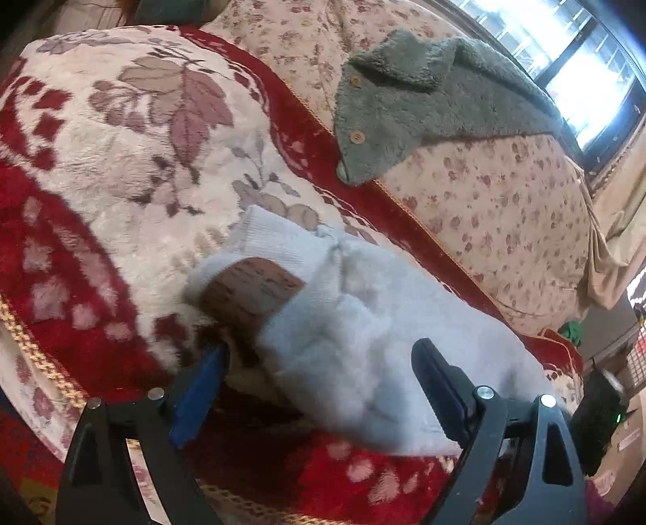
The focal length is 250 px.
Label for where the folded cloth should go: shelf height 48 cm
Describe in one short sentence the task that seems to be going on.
The grippers seem to be handling a piece of soft fabric, perhaps to fold or tidy it.

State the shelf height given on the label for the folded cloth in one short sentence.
The label gives a shelf height of 48 cm.

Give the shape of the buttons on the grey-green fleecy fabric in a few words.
Small and round

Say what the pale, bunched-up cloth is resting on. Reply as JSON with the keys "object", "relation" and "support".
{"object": "pale bunched-up cloth", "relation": "on", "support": "red and cream patterned blanket"}

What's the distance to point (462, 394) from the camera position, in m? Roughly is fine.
0.07 metres, roughly.

